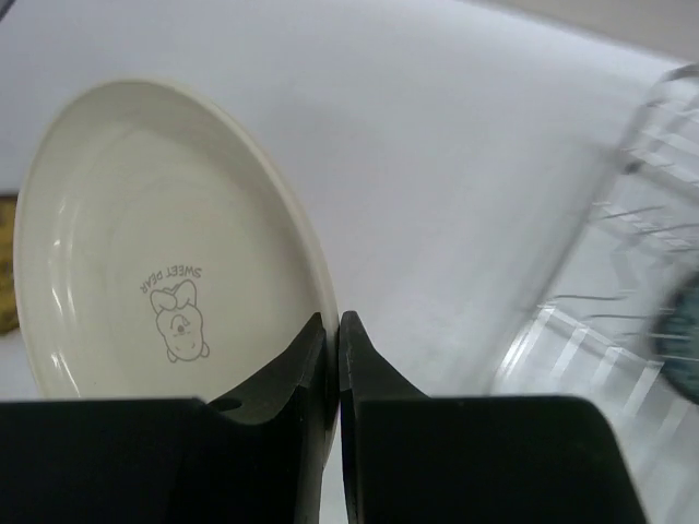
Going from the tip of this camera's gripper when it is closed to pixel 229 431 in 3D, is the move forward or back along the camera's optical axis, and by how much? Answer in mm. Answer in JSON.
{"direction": "back", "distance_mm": 108}

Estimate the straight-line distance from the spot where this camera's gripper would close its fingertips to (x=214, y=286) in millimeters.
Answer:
66

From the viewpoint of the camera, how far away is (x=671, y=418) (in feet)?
1.157

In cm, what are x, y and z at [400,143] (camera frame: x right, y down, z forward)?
(4.8, -12.1, 43.0)

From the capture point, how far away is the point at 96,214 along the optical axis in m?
0.203

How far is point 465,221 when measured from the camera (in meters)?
0.406

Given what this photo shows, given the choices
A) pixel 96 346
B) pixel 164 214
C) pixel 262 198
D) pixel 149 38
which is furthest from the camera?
pixel 149 38

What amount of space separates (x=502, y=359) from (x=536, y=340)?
0.113 feet

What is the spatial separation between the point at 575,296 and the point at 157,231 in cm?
34.5

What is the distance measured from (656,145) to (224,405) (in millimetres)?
480

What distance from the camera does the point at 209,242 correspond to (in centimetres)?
18.3

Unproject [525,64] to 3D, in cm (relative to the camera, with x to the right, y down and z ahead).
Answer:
(17.9, -20.6, 44.1)

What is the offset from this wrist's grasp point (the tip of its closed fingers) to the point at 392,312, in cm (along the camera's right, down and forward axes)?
(4.2, 2.4, 24.3)

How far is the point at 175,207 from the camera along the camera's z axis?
187 millimetres

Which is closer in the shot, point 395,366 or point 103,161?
point 103,161

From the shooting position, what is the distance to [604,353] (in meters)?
0.369

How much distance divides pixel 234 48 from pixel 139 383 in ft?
1.311

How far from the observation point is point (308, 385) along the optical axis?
0.277 feet

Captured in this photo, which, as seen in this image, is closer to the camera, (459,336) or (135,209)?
(135,209)

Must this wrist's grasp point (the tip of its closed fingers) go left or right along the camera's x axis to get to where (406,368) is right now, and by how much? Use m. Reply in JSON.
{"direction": "right", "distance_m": 0.054}

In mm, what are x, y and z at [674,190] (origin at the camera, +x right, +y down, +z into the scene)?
(300, -70, 397)

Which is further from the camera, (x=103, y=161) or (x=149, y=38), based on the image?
(x=149, y=38)

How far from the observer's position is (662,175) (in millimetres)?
401

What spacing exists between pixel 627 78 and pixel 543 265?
0.716 ft

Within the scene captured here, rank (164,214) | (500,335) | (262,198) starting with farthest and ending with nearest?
(500,335)
(164,214)
(262,198)

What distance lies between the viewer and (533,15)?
454mm

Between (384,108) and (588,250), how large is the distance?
23.9 cm
